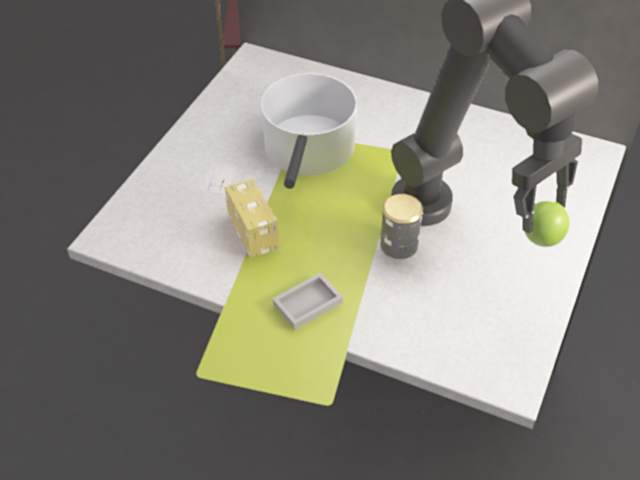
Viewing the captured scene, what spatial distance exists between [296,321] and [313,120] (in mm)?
570

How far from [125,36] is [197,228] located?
7.071ft

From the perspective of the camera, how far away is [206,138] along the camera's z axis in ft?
6.411

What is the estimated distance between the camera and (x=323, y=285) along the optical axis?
1.664 m

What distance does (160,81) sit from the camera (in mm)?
3485

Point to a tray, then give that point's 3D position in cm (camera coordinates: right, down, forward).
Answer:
(307, 301), at (-2.3, 11.3, 164.4)

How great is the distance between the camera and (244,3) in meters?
2.107

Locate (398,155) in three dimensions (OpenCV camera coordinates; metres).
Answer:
(0.149, -0.160, 1.698)

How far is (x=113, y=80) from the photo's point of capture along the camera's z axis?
11.449ft

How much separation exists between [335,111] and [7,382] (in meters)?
1.293

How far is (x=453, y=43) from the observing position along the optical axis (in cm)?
141.2

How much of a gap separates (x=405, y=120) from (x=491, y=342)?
617 mm

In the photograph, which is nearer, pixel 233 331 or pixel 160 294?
pixel 233 331

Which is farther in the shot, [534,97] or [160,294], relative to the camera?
[160,294]

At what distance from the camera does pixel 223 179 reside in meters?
1.866

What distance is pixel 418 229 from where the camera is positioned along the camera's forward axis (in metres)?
1.672

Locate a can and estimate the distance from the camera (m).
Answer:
[400, 226], 1.643 m

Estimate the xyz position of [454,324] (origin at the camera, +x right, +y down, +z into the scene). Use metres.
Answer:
(0.242, 0.152, 1.611)

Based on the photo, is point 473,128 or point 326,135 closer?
point 326,135
